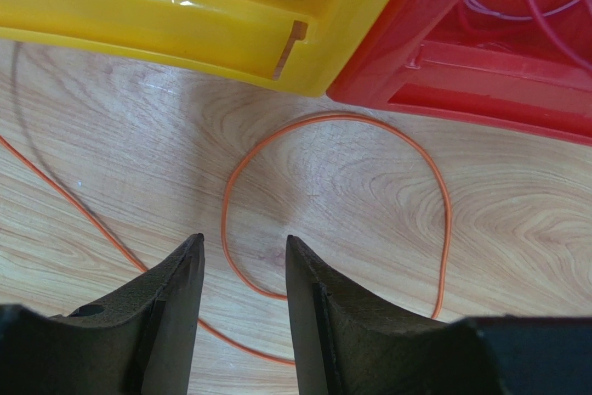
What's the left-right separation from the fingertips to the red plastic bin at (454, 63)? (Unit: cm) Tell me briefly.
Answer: Probably 5.3 centimetres right.
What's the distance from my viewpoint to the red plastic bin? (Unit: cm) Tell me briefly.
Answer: 8.9 centimetres.
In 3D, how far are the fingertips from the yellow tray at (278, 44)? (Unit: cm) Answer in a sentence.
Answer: The yellow tray is 8.4 centimetres away.
